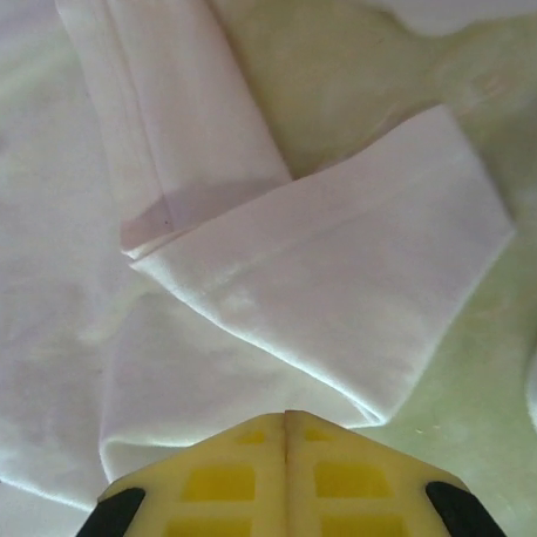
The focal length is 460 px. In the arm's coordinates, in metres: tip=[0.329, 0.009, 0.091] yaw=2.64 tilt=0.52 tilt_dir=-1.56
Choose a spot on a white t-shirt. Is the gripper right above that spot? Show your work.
White t-shirt: at (332, 292)
Spot straight below the gripper: (340, 358)
Offset right in the picture ≈ -0.003 m
Offset up in the picture ≈ 0.024 m
Picture right, in the arm's axes = (cos(yaw), sin(yaw)) = (cos(2.64), sin(2.64)) = (-0.877, 0.481)
Picture up, in the arm's axes = (-sin(yaw), cos(yaw)) = (-0.481, -0.877)
Move = offset right × picture right + offset up × picture up = -0.003 × (-0.877, 0.481) + 0.024 × (-0.481, -0.877) = (-0.009, -0.022) m
Target = tip + move = (0.329, 0.009) + (-0.009, -0.022) = (0.320, -0.013) m
Length of the move = √((-0.009)² + (-0.022)²) = 0.024 m
Lined up (within 0.02 m)? 0.024 ≥ 0.02, so no
